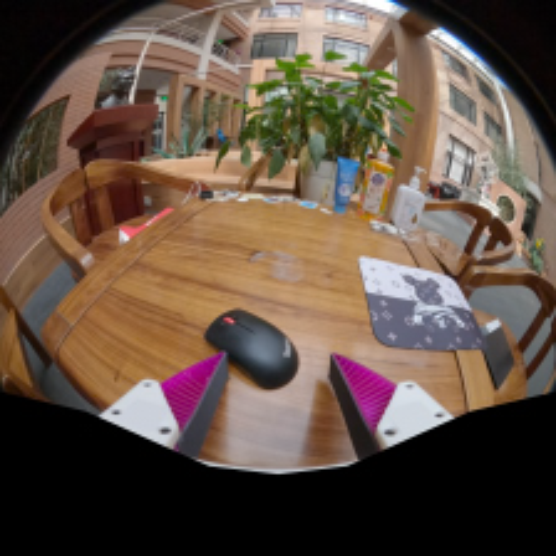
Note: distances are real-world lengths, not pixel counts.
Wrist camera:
Between the spot at (306, 393) and the spot at (217, 388), how far is it? -> 3.6 inches
Calculate the distance from the spot at (197, 170) to the spot at (294, 227). -> 82.6 inches
depth check: the spot at (306, 393) vs the spot at (433, 130), which is farther -> The spot at (433, 130)
distance camera the spot at (256, 457) -> 4.9 inches
